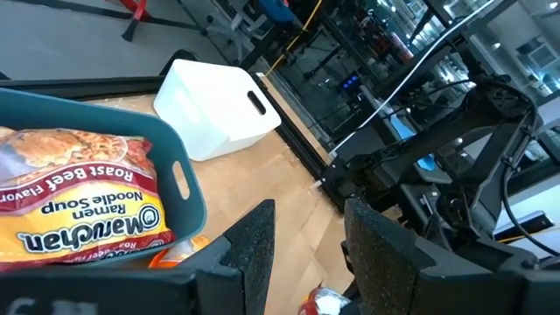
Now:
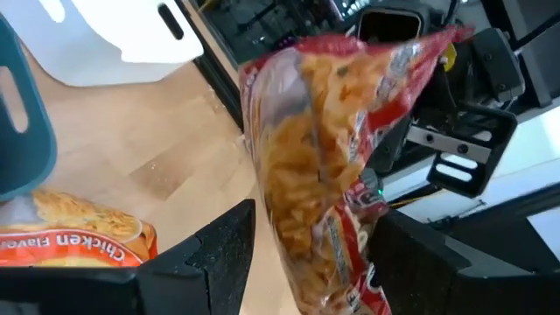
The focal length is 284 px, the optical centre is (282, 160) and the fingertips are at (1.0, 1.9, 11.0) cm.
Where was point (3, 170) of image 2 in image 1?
[177, 223]
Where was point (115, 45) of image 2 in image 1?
[226, 135]
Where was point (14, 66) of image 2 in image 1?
[182, 159]
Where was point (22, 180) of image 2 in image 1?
[189, 230]
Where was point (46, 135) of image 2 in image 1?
[200, 201]
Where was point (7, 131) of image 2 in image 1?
[178, 199]
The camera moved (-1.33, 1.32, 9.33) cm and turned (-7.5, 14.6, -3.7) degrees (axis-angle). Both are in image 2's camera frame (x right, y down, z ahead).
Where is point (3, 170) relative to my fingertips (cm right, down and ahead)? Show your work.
Same point in image 1: (177, 223)
Lens distortion: small
With the camera's turn undone = (177, 223) rotated by (7.5, -14.6, 3.7) degrees = (84, 181)
Parallax in x = 84 − 3 = 81 px
Pixels from centre = 84 − 282 = -198 px
Depth = (focal length × move right − pixels from centre × move ahead) ÷ parallax = (284 × (-1.33) − (-198) × 9.33) ÷ 81 = (-377.72 − (-1847.34)) ÷ 81 = 1469.62 ÷ 81 = 18.1 cm
Right of the camera ≈ -18.0 cm
Down from the camera ≈ 0.6 cm
Offset = (right, down, depth) − fingertips = (-18.0, 0.6, 18.1) − (1.0, 1.9, 11.0) = (-19.0, -1.3, 7.1) cm
If I closed now, would that point be between the fingertips? no
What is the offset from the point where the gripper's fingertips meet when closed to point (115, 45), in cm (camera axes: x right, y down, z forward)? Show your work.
Same point in image 1: (226, 135)
Lens distortion: small
With the camera's turn undone = (226, 135) rotated by (7.5, -14.6, 3.7) degrees = (146, 86)
Parallax in y = 86 − 45 = 41 px
Pixels from centre = 86 − 160 = -74 px
Depth = (focal length × move down − pixels from centre × move ahead) ÷ parallax = (284 × 1.32 − (-74) × 9.33) ÷ 41 = (374.88 − (-690.42)) ÷ 41 = 1065.3 ÷ 41 = 26.0 cm
Right of the camera ≈ -15.6 cm
Down from the camera ≈ -10.6 cm
Offset = (right, down, depth) − fingertips = (-15.6, -10.6, 26.0) − (1.0, 1.9, 11.0) = (-16.6, -12.5, 15.0) cm
If I closed now, would that point be between the fingertips? no
